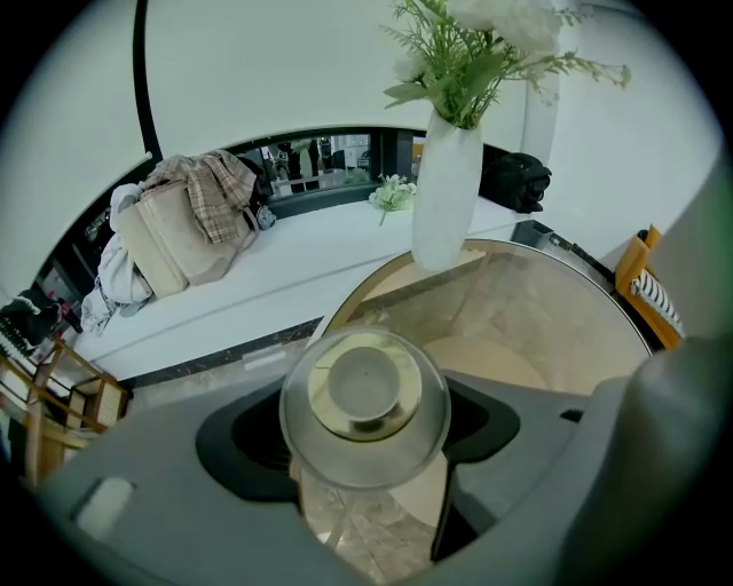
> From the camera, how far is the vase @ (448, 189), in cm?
16 cm
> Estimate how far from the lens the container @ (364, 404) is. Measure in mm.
65 mm
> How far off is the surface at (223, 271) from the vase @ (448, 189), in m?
0.50 m
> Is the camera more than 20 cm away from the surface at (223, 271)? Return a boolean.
true
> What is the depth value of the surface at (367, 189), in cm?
71 cm
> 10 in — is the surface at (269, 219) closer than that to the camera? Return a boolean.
false
